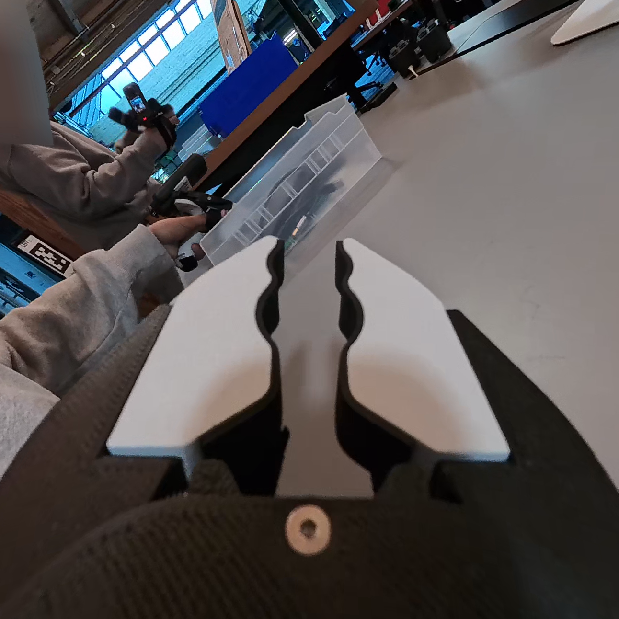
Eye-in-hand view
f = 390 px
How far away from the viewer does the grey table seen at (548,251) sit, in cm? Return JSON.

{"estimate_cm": 22.1}

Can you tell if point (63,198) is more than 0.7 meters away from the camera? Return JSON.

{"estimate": true}

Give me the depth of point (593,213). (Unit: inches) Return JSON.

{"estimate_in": 8.4}

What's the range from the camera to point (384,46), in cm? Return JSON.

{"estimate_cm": 260.7}

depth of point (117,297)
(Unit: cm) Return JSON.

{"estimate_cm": 50.8}

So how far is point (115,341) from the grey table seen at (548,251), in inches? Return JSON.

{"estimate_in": 18.5}

